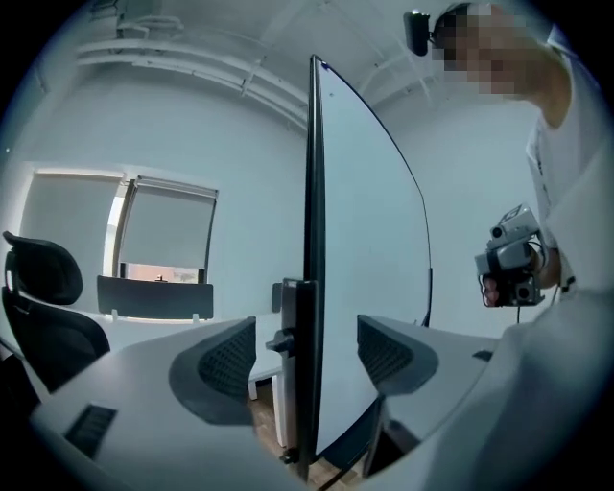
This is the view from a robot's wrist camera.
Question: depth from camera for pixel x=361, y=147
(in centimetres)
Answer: Approx. 25.3cm

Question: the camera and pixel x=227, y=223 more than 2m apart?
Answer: No

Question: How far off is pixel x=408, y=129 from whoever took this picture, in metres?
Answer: Approx. 1.225m

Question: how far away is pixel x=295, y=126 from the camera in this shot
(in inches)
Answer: Approx. 56.3in

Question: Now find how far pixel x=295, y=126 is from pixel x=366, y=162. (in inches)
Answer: Approx. 68.3in

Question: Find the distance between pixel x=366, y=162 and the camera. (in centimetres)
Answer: Approx. 26.0cm

